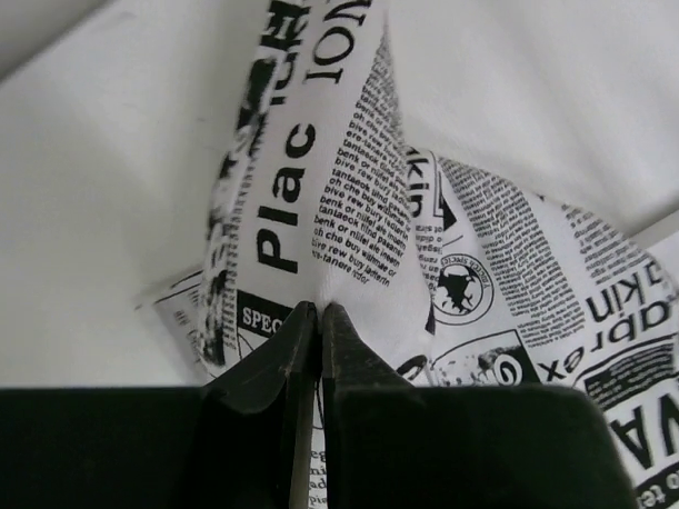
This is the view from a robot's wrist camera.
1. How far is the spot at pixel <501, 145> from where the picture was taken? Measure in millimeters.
263 millimeters
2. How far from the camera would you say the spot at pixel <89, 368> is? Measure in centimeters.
25.2 centimeters
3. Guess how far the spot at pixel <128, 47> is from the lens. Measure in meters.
0.231 meters
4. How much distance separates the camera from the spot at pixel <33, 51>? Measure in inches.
9.0 inches
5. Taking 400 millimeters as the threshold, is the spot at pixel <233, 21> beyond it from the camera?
no
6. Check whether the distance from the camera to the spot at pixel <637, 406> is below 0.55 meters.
yes
